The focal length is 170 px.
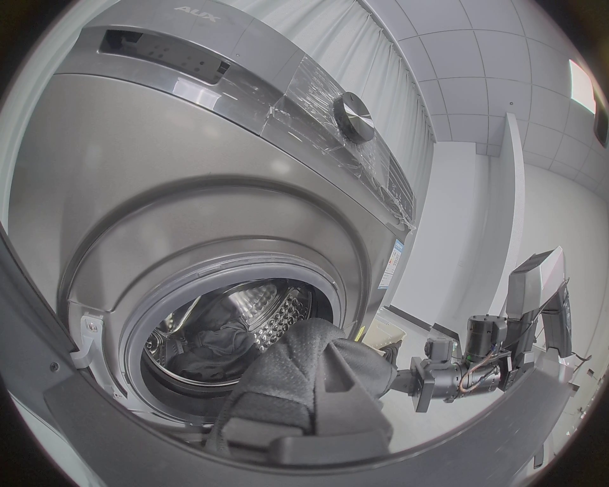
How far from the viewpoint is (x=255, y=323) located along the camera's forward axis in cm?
52.7

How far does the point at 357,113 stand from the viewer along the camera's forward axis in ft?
0.46

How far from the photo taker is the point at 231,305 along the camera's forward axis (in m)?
0.48

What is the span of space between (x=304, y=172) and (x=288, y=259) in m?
0.09

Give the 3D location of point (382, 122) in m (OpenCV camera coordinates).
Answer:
(0.605, -0.940, 1.022)

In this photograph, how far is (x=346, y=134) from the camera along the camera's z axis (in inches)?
5.71

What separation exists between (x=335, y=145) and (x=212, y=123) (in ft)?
0.36

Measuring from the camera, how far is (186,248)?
0.366 ft

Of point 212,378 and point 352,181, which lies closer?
point 352,181

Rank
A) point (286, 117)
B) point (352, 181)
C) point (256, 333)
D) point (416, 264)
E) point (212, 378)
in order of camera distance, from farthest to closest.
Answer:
1. point (416, 264)
2. point (256, 333)
3. point (212, 378)
4. point (352, 181)
5. point (286, 117)

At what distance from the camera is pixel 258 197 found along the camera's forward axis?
134mm

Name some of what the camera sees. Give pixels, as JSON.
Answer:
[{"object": "cloth", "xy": [298, 373]}]

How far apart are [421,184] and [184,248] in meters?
2.50

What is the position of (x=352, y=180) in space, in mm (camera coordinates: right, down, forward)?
(56, -73, 179)

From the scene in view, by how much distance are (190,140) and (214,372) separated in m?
0.40

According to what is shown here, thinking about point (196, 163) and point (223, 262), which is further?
point (223, 262)

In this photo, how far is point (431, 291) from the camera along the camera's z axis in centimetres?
183.7

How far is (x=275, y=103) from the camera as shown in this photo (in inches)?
4.06
